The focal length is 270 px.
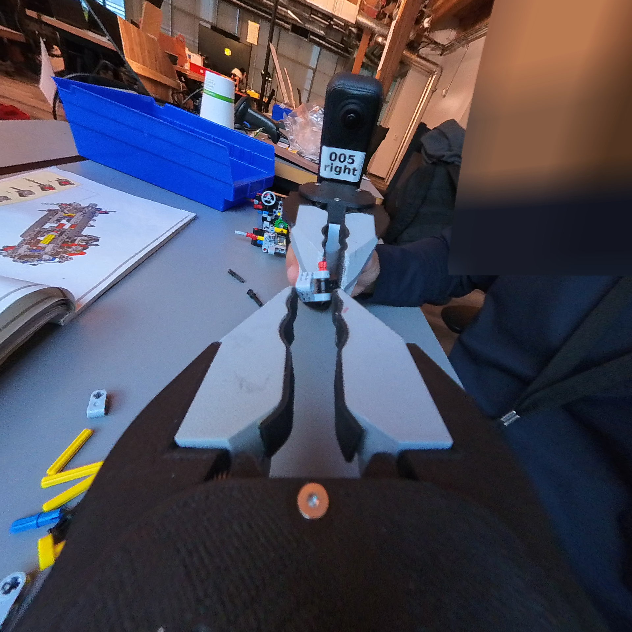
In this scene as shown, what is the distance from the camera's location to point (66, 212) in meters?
0.304

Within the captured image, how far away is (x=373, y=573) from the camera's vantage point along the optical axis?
0.041 m

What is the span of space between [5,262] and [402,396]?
322 mm

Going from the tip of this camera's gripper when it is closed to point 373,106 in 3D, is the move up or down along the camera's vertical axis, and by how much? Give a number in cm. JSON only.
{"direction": "up", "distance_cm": 14.8}

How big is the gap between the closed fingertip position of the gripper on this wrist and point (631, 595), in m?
0.297

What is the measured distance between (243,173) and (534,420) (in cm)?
65.7

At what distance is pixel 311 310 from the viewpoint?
313mm

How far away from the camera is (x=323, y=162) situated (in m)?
0.251

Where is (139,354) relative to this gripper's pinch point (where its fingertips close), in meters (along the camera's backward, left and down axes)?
(-0.045, 0.131, 0.044)

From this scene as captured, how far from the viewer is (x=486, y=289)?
44.2 centimetres

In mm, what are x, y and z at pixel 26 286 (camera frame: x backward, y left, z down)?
(-167, 182, -19)

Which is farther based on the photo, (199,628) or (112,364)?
(112,364)

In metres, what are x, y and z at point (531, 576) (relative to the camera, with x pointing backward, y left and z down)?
(-0.042, -0.034, 0.041)

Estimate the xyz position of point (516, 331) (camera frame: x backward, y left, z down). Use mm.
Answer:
(-293, -222, 17)

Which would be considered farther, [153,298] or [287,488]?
[153,298]

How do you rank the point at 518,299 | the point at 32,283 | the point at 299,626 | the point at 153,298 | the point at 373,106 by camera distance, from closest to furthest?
the point at 299,626 < the point at 32,283 < the point at 373,106 < the point at 153,298 < the point at 518,299

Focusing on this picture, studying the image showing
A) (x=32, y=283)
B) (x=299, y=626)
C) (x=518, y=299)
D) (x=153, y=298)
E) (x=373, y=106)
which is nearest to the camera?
(x=299, y=626)

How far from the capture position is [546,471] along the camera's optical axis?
0.233 m

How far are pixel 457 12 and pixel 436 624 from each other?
7.249m

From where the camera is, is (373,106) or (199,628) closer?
(199,628)

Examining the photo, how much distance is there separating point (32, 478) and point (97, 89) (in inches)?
24.28

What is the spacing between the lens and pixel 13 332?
0.510 feet

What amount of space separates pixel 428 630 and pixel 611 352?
296mm

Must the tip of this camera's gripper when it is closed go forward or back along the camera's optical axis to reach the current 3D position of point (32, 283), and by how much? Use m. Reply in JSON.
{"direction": "forward", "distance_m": 0.021}

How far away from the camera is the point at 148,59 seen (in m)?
0.774

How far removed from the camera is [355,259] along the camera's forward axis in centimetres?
17.2

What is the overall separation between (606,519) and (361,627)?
288 millimetres
